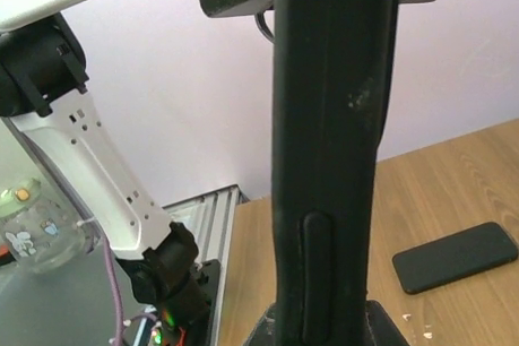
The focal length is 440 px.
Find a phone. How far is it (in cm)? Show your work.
Location: (484, 247)
Opposite edges: (398, 276), (510, 238)
Apparent size = sqrt((510 - 398)^2 + (276 - 238)^2) = 118 px
Real size ≈ 14.7 cm
Distance = focal length * real size / apparent size = 440 * 14.7 / 118 = 54.8 cm
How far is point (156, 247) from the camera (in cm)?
51.8
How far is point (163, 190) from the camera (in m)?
0.876
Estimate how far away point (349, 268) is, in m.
0.060
